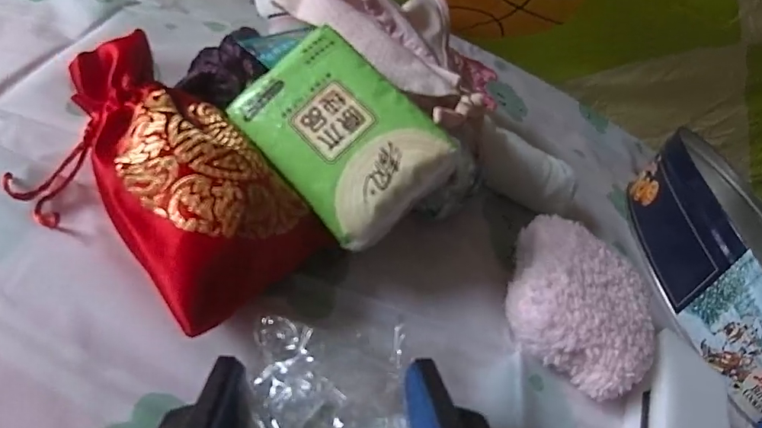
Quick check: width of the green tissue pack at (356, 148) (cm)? 4.7cm
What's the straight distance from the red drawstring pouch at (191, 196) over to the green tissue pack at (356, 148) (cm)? 5.5cm
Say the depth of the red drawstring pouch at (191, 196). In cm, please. 12.7cm
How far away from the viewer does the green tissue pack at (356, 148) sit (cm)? 14.6cm
